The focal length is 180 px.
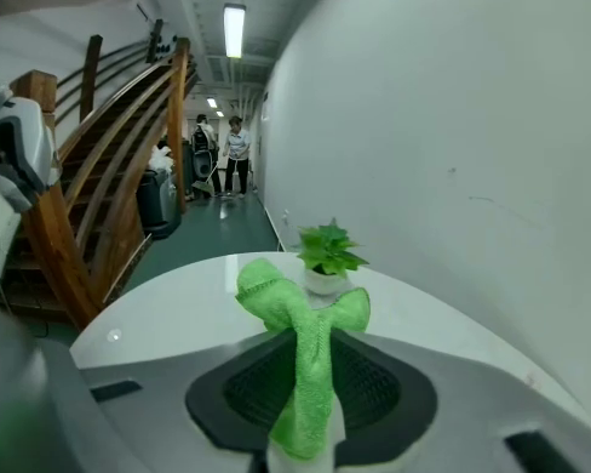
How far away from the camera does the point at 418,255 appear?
36.5 centimetres

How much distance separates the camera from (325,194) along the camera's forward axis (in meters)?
0.820

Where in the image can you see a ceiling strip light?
(234,30)

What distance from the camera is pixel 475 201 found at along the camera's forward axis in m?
0.236

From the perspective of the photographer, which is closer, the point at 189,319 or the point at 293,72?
the point at 189,319

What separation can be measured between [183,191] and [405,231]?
255.9 centimetres

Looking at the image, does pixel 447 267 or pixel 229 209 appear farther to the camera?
pixel 229 209

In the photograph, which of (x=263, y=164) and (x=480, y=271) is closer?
(x=480, y=271)

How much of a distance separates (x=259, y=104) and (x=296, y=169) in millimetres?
3081

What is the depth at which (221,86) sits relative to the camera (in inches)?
124.94

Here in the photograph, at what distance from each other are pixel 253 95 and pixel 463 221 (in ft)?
16.008

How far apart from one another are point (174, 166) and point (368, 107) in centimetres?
230.5

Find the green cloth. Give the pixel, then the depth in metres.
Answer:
(302, 336), 0.102 metres

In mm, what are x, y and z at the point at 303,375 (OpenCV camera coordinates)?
(3, 86, 96)

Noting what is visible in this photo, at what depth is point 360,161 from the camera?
1.833 ft

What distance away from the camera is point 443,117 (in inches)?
10.62

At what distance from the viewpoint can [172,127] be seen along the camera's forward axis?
1845 mm

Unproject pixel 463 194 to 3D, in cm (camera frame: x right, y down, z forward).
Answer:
(31.5, -8.2, 25.8)

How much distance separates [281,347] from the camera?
0.283 feet
